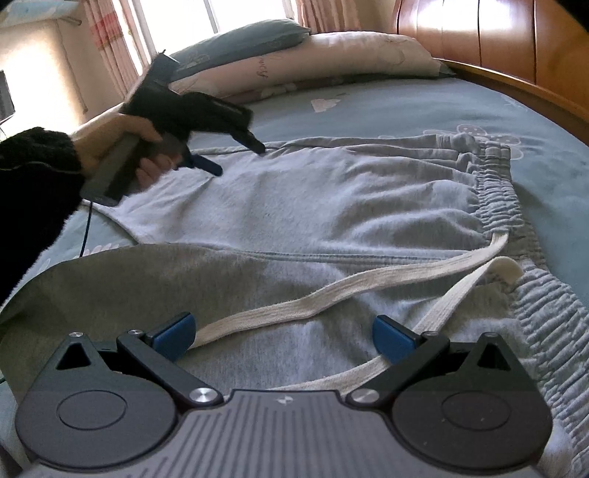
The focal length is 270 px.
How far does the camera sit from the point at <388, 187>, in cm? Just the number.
24.3
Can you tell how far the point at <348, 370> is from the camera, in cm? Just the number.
13.4
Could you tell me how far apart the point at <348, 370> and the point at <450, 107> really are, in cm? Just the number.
51.9
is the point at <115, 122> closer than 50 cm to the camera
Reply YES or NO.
YES
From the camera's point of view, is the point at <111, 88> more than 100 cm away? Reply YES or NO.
YES
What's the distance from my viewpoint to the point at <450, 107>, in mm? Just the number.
408
